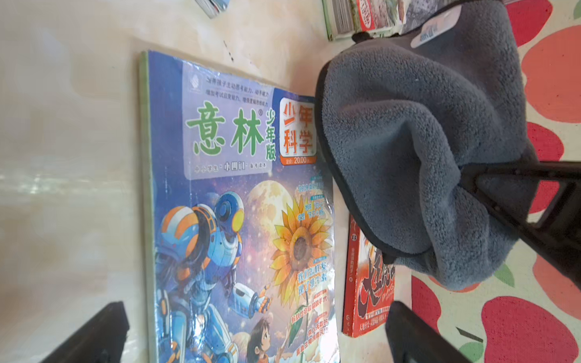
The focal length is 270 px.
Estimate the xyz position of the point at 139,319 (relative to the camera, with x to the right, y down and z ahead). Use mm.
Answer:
(-80, 67, 137)

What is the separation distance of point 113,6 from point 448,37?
0.719 feet

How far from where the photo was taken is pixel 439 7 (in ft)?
1.714

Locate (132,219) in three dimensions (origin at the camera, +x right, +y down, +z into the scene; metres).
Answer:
(-0.082, 0.018, 0.131)

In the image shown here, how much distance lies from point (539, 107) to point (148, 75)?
0.770 meters

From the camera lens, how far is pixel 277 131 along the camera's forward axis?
0.708 feet

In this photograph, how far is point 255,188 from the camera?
19.5 centimetres

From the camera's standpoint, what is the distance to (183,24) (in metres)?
0.151

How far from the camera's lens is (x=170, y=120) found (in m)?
0.137

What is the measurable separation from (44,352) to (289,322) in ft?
0.565

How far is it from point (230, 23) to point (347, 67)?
0.094m

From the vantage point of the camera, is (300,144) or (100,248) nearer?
(100,248)

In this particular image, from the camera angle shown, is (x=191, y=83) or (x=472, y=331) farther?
(x=472, y=331)

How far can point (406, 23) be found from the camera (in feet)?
1.660

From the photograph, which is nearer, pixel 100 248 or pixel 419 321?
pixel 419 321

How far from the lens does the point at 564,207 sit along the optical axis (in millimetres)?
176

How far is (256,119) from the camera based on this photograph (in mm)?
195
